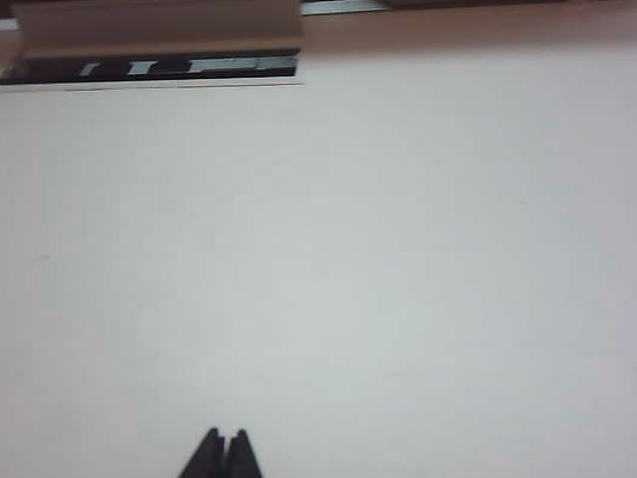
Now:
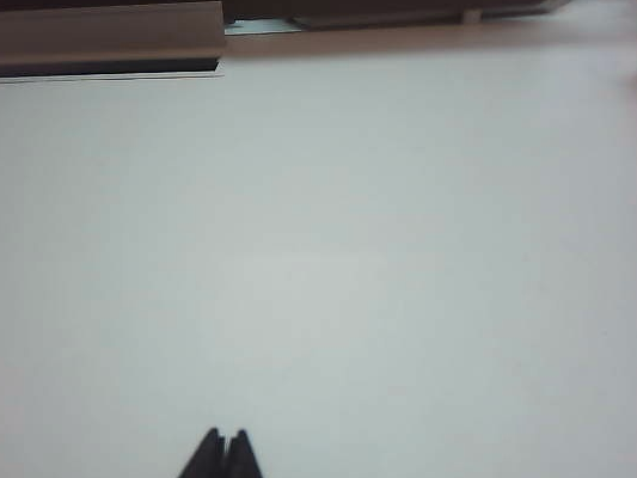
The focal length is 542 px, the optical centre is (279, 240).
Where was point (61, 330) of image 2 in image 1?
[191, 437]
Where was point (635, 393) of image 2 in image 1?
out of view
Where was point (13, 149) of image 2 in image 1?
[108, 189]
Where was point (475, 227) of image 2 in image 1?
[588, 324]
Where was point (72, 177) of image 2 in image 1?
[171, 231]
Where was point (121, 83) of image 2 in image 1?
[200, 91]
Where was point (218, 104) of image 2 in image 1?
[304, 127]
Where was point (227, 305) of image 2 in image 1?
[342, 416]
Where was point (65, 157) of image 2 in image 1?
[159, 202]
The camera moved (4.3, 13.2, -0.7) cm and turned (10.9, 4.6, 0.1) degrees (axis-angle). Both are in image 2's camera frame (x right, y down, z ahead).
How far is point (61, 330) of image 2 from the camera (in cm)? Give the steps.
Match in image 1: (191, 437)
Lens distortion: small
With the camera's turn undone = (191, 437) rotated by (-10.9, -4.6, -0.1) degrees = (135, 569)
Disparity in y = 569 - 330 = 239 px
Pixels from centre = 569 - 240 = 329 px
Depth = (focal length * move down - pixels from centre * move ahead) / disparity = (542 * 13.2 - 329 * (-0.7)) / 239 = (7154.4 - (-230.3)) / 239 = 7384.7 / 239 = 30.9 cm
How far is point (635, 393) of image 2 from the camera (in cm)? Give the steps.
Match in image 1: out of view, so can't triangulate
Depth: about 25.4 cm
